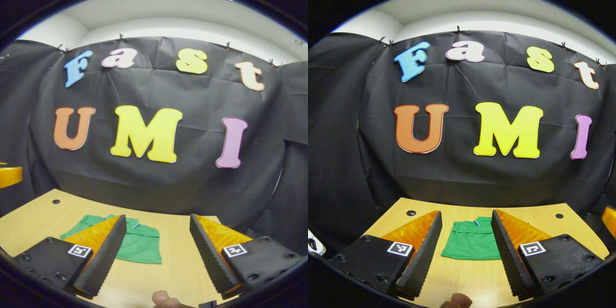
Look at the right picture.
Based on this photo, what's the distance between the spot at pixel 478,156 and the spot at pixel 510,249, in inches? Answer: Roughly 24.6 inches
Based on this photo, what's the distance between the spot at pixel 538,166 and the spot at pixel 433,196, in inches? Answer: Roughly 24.5 inches
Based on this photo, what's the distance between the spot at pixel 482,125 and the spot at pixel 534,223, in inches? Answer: Roughly 25.3 inches
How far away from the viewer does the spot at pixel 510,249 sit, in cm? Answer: Roughly 6.6 centimeters
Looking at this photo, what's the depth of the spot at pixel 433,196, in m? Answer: Roughly 0.760 meters
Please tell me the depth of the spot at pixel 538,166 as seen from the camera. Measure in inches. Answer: Roughly 25.5 inches
